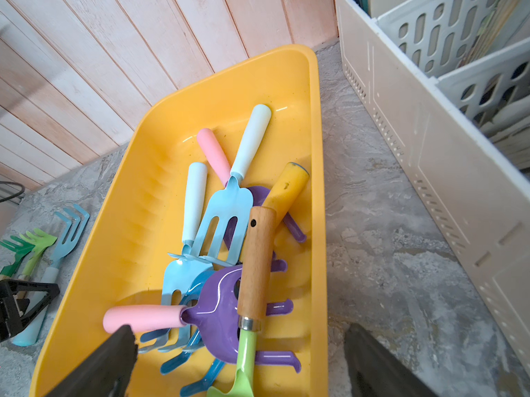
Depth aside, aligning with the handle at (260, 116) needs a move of 21 millimeters right and 52 millimeters up.
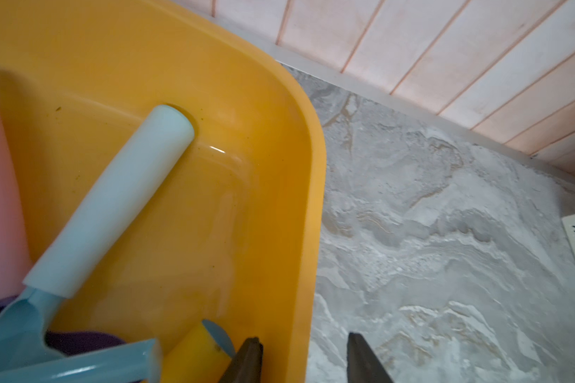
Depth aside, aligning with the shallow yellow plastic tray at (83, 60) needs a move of 111 millimeters left and 98 millimeters up.
